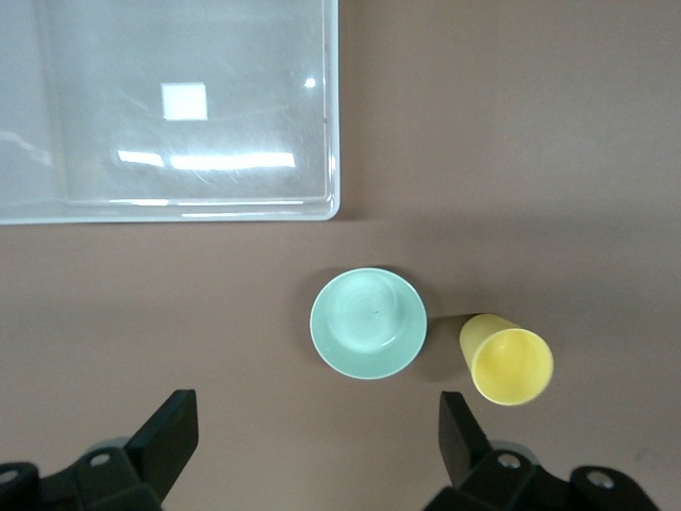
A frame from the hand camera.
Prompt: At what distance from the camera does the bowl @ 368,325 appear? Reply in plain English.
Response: The depth is 46.5 centimeters.

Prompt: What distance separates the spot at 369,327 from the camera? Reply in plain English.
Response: That's 46.6 centimeters.

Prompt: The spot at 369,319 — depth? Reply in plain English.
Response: 46.4 centimeters.

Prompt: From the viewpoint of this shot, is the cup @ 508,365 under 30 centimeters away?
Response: No.

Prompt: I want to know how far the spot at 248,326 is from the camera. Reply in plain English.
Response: Close to 46.9 centimeters.

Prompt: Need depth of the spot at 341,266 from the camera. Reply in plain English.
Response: Approximately 45.8 centimeters.

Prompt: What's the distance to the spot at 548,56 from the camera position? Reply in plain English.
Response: The camera is 42.1 centimeters from the spot at 548,56.

